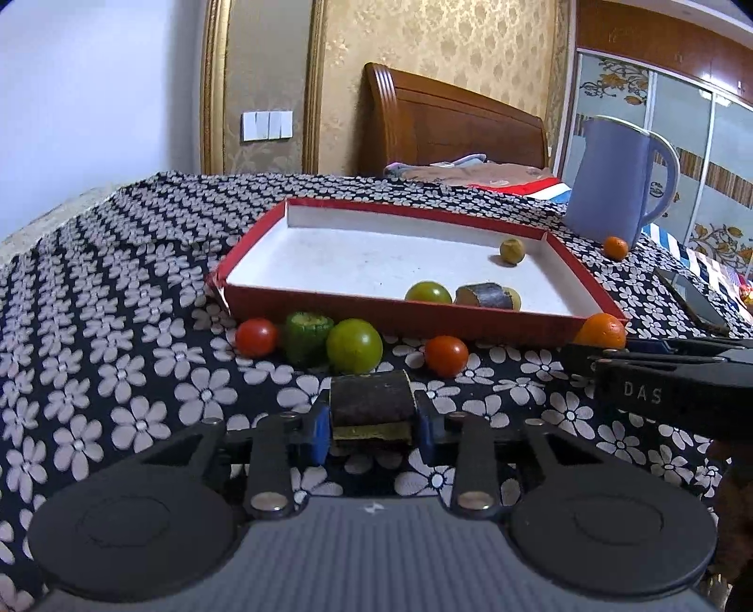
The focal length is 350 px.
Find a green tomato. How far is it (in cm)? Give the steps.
Pixel: (354, 342)
Opposite edges: (326, 346), (382, 346)
Apparent size = 382 − 326 = 56 px
Physical size ≈ 3.3 cm
Distance = focal length × physical size / apparent size = 350 × 3.3 / 56 = 20.6 cm
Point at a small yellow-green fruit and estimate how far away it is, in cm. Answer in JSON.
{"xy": [511, 249], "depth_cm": 35.3}
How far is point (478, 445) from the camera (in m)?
0.082
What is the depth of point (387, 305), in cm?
22.3
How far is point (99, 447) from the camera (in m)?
0.130
